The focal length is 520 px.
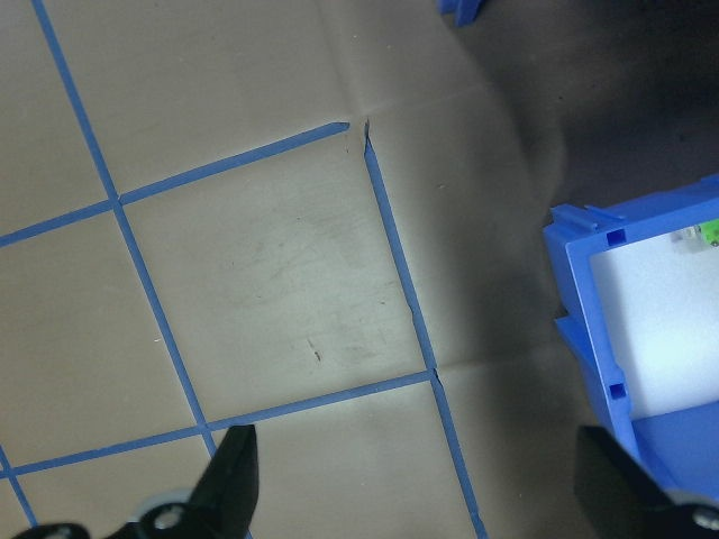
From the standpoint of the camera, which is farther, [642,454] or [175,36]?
[175,36]

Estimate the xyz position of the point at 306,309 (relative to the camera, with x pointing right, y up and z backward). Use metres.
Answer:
(-0.054, -0.037, -0.484)

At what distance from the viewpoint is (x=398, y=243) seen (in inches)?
18.08

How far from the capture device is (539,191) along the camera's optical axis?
0.434 m

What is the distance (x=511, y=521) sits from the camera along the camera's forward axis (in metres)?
0.505

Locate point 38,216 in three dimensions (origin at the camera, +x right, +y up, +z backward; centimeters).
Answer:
(-31.2, 5.2, -49.8)

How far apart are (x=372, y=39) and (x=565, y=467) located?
1.377 feet

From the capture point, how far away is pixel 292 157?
0.454 metres

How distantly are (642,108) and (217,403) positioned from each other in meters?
0.463

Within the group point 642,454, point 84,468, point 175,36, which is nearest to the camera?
point 642,454

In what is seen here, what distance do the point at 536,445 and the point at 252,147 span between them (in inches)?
14.80

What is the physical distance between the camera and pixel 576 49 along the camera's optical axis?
40.7 centimetres

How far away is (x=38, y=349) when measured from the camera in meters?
0.531

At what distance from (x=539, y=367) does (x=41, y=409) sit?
50.9 cm

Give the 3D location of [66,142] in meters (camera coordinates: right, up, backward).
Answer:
(-0.273, 0.118, -0.477)

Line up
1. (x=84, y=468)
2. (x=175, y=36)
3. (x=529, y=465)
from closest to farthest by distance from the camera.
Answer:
(x=175, y=36) → (x=529, y=465) → (x=84, y=468)

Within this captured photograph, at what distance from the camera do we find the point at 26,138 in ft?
1.580

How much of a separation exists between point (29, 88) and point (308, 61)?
26.0cm

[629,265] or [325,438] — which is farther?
[325,438]

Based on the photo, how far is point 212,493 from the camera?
110 mm

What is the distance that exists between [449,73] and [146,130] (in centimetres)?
27.0

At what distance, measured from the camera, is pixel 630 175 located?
16.65 inches

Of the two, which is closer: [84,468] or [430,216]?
[430,216]
